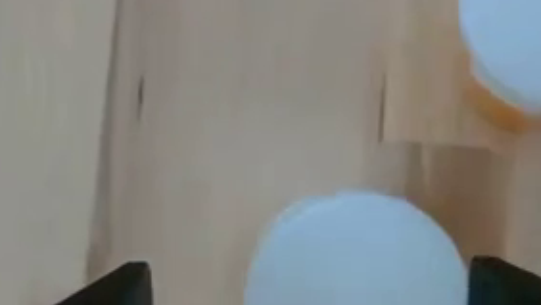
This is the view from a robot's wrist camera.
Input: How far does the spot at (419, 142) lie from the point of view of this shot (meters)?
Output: I'd estimate 0.186 m.
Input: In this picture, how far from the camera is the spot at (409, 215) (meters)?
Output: Looks like 0.122 m.
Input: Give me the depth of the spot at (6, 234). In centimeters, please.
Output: 21.4 cm.
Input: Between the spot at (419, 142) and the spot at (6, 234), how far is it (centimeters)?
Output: Looks like 14.3 cm.
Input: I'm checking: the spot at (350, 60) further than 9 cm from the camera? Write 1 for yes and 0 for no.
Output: 1
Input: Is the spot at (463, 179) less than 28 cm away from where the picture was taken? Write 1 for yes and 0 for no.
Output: 1
